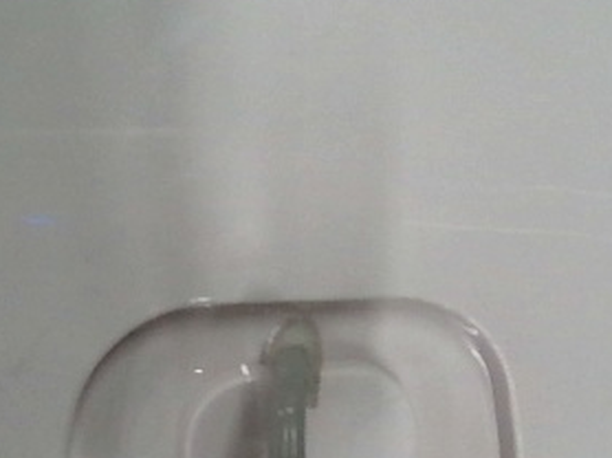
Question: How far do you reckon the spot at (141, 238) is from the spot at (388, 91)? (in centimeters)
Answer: I get 6.1 centimeters.

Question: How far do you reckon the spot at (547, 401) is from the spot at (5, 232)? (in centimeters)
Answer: I get 12.5 centimeters.

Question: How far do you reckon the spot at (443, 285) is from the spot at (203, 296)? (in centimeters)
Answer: I get 5.3 centimeters.

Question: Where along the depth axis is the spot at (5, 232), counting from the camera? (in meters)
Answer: Close to 0.175 meters.

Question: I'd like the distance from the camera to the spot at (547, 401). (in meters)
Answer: Approximately 0.194 meters.

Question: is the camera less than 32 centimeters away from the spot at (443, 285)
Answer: Yes.

